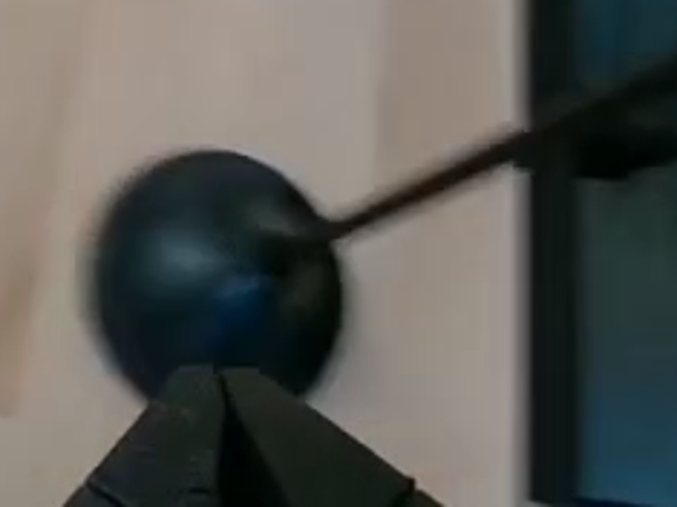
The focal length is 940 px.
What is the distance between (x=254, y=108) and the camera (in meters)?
0.280

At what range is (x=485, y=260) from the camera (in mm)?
319

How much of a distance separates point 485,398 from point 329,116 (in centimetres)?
9.9

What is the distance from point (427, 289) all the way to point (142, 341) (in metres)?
0.105

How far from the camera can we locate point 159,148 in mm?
256

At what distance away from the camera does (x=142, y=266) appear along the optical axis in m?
0.232

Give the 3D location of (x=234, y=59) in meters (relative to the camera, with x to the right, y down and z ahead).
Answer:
(-0.032, -0.059, 0.281)

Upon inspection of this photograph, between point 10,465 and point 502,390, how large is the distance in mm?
161

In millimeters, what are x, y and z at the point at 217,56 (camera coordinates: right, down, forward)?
(-36, -59, 277)

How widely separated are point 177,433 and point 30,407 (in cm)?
14.4

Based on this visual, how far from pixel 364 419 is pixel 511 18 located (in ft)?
0.552

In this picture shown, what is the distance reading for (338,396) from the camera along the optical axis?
0.269 metres

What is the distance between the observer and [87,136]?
0.243 metres

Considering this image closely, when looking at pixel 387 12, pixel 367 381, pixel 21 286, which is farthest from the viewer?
pixel 387 12

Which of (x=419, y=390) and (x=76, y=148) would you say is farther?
(x=419, y=390)

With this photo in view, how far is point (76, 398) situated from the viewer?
22.0 cm

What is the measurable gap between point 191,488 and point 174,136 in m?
0.197

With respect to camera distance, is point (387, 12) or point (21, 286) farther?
point (387, 12)

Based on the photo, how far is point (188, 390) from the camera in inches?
3.70

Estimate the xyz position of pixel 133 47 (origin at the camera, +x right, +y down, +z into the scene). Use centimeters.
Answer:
(-5.8, -5.9, 26.0)

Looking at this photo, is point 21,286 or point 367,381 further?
point 367,381

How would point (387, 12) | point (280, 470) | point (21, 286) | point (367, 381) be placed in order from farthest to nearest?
1. point (387, 12)
2. point (367, 381)
3. point (21, 286)
4. point (280, 470)

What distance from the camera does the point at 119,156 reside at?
0.247 meters
